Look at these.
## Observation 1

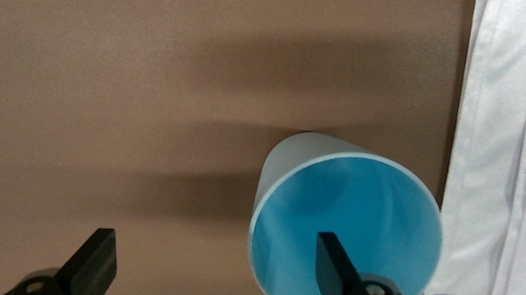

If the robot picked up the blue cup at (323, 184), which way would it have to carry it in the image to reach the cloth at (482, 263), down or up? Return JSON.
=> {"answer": "down"}
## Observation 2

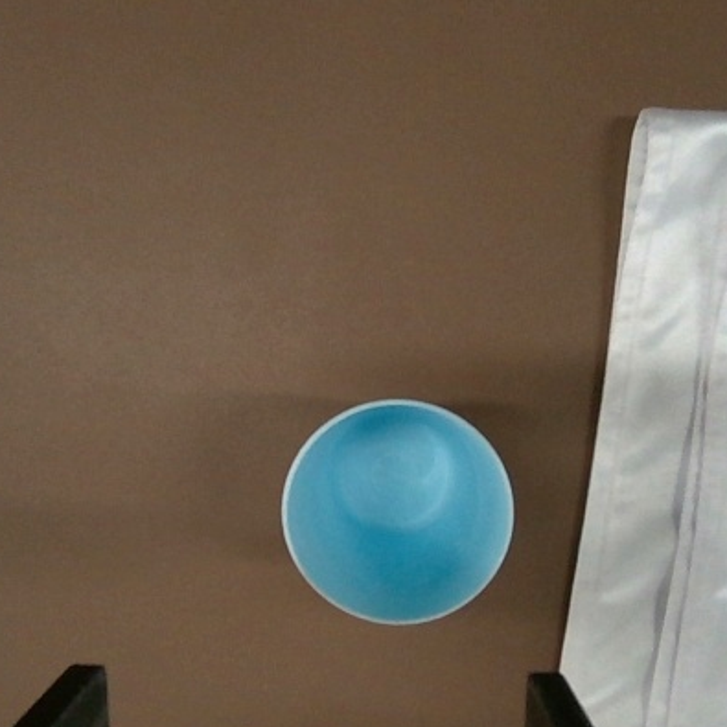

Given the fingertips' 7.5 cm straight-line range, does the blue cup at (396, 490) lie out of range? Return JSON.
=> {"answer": true}
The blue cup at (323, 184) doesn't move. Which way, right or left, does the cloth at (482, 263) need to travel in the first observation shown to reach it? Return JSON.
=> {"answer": "left"}
